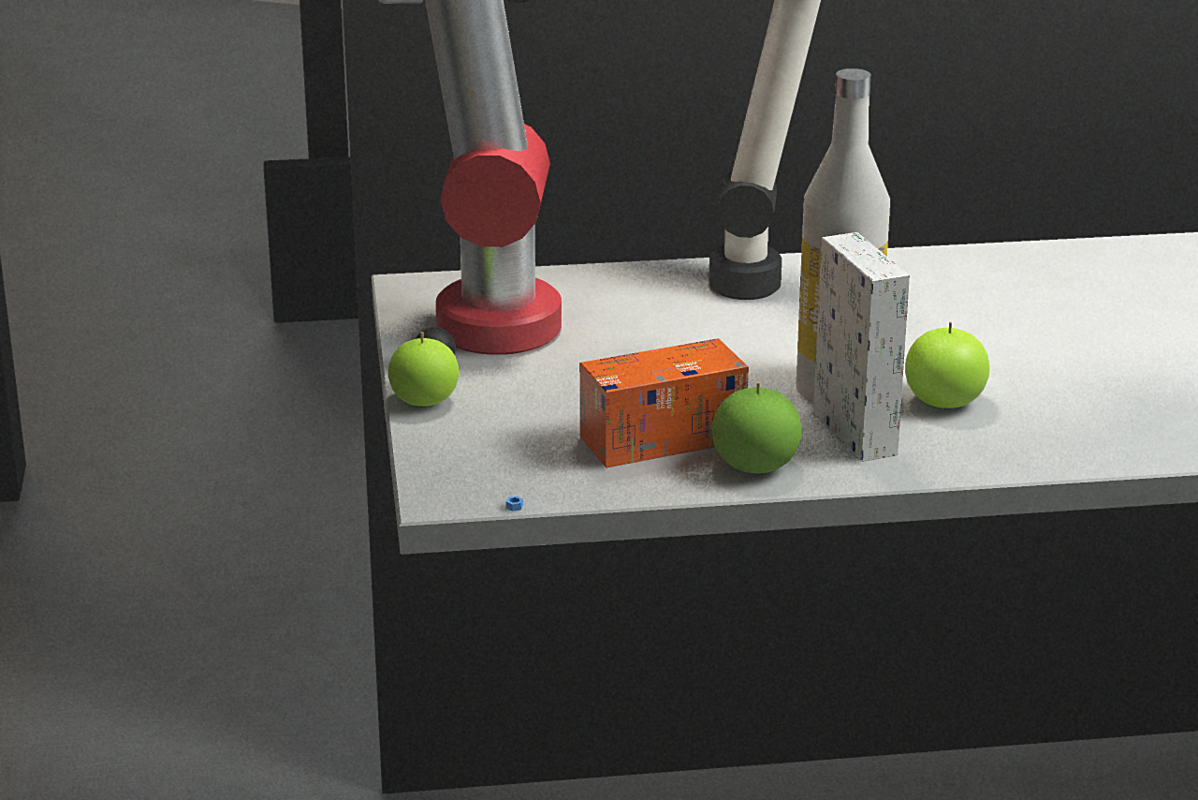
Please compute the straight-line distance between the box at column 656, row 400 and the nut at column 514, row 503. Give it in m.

Approx. 0.16 meters

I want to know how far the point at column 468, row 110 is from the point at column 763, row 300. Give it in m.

Approx. 0.38 meters

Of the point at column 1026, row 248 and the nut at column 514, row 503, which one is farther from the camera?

The point at column 1026, row 248

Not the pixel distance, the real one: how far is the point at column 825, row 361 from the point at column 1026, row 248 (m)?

Approx. 0.47 meters

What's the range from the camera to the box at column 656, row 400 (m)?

Approx. 2.01 meters

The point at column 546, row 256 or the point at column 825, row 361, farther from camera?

The point at column 546, row 256

